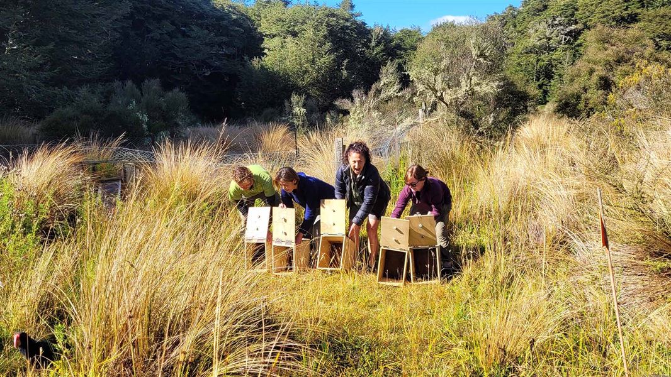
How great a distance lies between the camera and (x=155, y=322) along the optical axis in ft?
6.78

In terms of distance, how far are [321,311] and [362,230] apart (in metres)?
2.16

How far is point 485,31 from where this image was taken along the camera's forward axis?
2005 cm

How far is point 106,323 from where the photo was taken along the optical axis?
78.3 inches

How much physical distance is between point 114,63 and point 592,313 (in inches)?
822

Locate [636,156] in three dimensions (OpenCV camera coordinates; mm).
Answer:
(2367, -255, 3520)

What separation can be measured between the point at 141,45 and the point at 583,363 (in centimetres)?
2230

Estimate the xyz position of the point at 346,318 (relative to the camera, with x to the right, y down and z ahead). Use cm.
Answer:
(7, 82, 281)

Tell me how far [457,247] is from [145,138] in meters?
10.2

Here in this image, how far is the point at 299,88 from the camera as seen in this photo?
1953 centimetres

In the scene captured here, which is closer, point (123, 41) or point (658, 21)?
point (658, 21)

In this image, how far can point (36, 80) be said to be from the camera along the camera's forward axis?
13.4m

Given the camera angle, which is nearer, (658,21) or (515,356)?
(515,356)

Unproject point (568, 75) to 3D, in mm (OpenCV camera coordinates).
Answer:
(7353, -3592, 14156)

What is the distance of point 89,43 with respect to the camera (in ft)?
53.6

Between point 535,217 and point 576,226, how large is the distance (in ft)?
1.77

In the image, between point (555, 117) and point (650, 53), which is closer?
point (555, 117)

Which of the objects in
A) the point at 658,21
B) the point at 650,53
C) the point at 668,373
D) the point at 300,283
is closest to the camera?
the point at 668,373

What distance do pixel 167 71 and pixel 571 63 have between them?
58.8ft

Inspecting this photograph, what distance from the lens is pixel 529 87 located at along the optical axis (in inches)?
491

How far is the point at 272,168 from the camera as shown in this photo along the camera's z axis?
620cm

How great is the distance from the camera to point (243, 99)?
20344mm

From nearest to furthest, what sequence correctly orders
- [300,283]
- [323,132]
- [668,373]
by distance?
[668,373]
[300,283]
[323,132]
